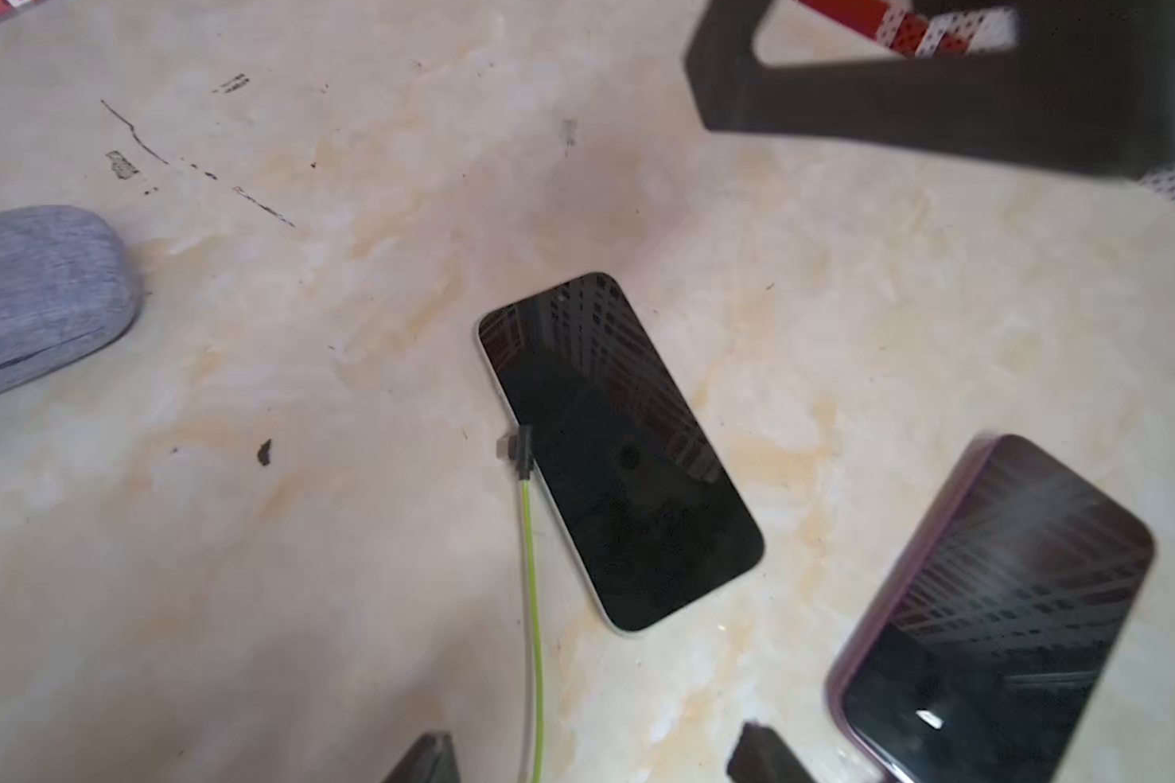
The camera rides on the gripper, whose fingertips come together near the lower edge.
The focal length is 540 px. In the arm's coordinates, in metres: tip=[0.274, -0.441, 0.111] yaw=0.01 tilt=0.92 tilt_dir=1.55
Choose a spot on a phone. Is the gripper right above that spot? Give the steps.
Phone: at (655, 514)
Spot straight below the gripper: (580, 744)
Error right in the picture ≈ 0.029 m
Error up in the picture ≈ 0.077 m
Picture right, in the arm's axes = (cos(yaw), sin(yaw)) = (cos(0.01), sin(0.01)) = (1.000, 0.010)
Picture up, in the arm's axes = (-sin(yaw), cos(yaw)) = (-0.010, 1.000)
Move = error right * picture right + error up * picture up = 0.029 * (1.000, 0.010) + 0.077 * (-0.010, 1.000) = (0.028, 0.077) m
New position = tip + move = (0.274, -0.441) + (0.028, 0.077) = (0.302, -0.364) m
Distance to move = sqrt(0.028^2 + 0.077^2) = 0.082 m
Lined up (within 0.02 m)? 0.082 >= 0.02, so no
